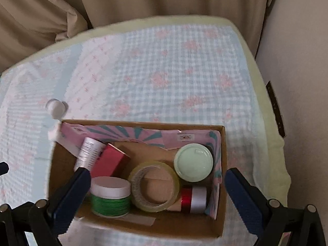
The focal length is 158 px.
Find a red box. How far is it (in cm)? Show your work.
Position in the image: (111, 160)
Edges: (97, 158), (121, 173)
Size in the image = sqrt((121 - 97)^2 + (173 - 158)^2) = 28 px
Real size ≈ 5.4 cm
Depth = focal length * real size / size in the image = 158 * 5.4 / 28 = 30.5 cm
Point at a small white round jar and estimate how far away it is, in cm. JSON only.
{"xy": [55, 108], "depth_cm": 37.5}
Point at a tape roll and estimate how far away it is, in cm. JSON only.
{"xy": [154, 185], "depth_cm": 28.6}
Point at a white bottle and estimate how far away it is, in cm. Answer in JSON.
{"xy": [89, 149], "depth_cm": 29.0}
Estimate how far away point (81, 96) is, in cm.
41.3
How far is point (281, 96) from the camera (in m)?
0.44
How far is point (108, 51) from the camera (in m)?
0.46
